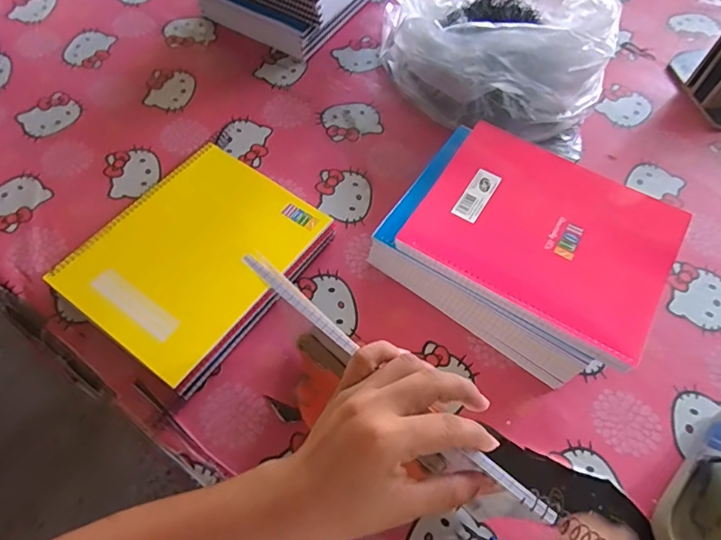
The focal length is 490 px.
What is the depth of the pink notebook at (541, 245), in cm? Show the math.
Edge pixels: (425, 195), (660, 301)
Actual size ~ 26.9 cm
Apparent size = sqrt((660 - 425)**2 + (301 - 195)**2) = 258 px
Depth = focal length * actual size / apparent size = 490 * 26.9 / 258 = 51.1 cm
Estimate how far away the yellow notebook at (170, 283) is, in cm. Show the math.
Edge pixels: (261, 172), (109, 337)
Actual size ~ 25.8 cm
Apparent size = sqrt((261 - 109)**2 + (337 - 172)**2) = 224 px
Depth = focal length * actual size / apparent size = 490 * 25.8 / 224 = 56.4 cm
